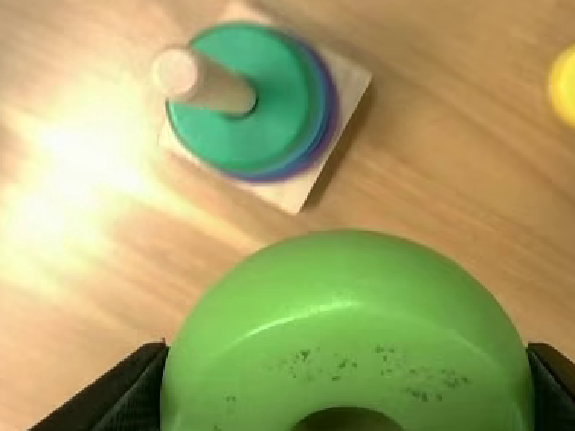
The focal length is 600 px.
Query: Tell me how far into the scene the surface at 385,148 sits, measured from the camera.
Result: 32.1 cm.
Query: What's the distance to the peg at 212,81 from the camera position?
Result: 15.2 cm.
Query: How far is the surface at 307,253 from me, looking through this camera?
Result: 8.2 cm.
